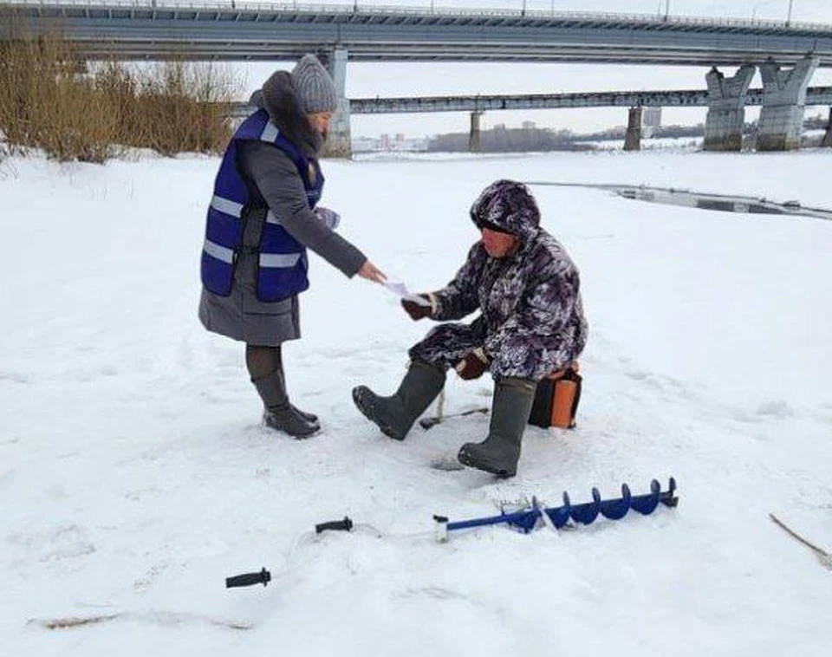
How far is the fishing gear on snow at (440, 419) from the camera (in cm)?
329.3
